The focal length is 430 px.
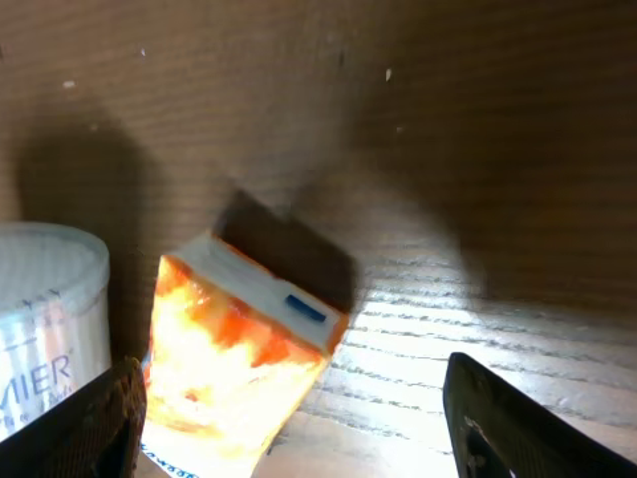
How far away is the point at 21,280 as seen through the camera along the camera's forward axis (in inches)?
4.66

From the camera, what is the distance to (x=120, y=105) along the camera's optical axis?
139mm

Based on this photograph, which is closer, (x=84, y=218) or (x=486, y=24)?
(x=486, y=24)

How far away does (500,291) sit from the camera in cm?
11.1

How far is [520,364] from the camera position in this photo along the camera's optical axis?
0.113m

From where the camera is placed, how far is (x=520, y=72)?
0.320ft

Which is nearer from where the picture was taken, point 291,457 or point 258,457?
point 258,457

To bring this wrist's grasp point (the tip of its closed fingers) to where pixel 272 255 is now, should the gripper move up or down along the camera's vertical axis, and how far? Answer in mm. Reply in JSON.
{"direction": "up", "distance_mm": 29}

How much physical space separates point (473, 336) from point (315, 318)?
0.042m

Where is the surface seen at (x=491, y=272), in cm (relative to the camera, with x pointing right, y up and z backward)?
(4.3, -0.8, -11.0)

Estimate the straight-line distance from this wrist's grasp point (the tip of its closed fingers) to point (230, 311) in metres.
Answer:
0.026

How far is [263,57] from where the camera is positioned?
11.8 cm

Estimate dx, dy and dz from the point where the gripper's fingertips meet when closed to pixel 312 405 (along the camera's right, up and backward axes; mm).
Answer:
(5, -20, -46)

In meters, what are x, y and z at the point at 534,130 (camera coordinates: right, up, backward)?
(0.048, 0.024, -0.100)

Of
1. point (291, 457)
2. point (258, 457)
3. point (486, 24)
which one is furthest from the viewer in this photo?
point (291, 457)

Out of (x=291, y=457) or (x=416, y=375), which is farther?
(x=291, y=457)

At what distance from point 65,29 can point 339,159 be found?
4.22 inches

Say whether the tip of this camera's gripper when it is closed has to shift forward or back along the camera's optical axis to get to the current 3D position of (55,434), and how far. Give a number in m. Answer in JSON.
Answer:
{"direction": "back", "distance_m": 0.024}

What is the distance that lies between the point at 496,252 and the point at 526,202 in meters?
0.014

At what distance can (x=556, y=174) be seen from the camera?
3.95 inches

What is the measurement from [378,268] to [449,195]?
2.7cm

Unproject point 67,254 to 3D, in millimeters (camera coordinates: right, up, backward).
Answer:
(-84, -5, -138)

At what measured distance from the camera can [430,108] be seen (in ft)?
0.348

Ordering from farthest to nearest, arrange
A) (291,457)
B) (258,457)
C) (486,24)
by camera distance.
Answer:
(291,457)
(258,457)
(486,24)

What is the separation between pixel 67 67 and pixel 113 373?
112mm

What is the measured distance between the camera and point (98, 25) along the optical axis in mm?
134

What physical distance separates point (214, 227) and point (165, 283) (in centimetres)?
3.1
